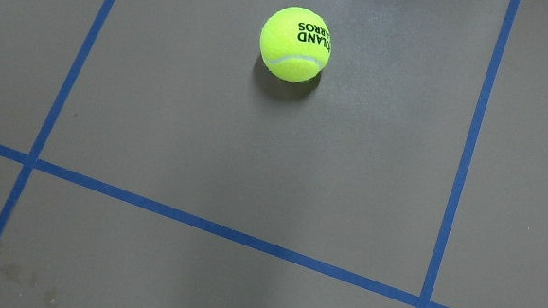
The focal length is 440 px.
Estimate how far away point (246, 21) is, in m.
0.457
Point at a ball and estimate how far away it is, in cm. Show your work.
Position in the image: (294, 36)
Edge pixels: (295, 7), (295, 81)
Apparent size = 81 - 7 = 74 px
True size ≈ 6.7 cm
Depth = focal length × true size / apparent size = 440 × 6.7 / 74 = 39.8 cm
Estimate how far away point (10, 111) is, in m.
0.432
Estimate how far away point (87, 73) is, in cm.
44.1
